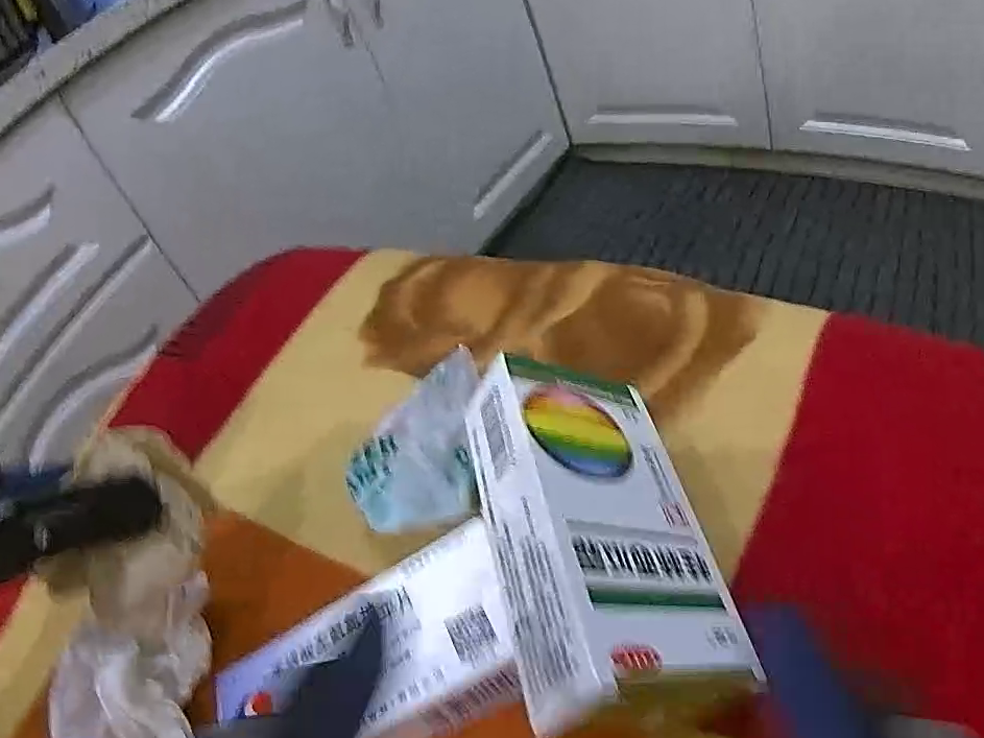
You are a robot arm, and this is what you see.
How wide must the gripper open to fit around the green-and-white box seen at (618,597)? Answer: 5.2 centimetres
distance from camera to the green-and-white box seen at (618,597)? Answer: 13.7 centimetres
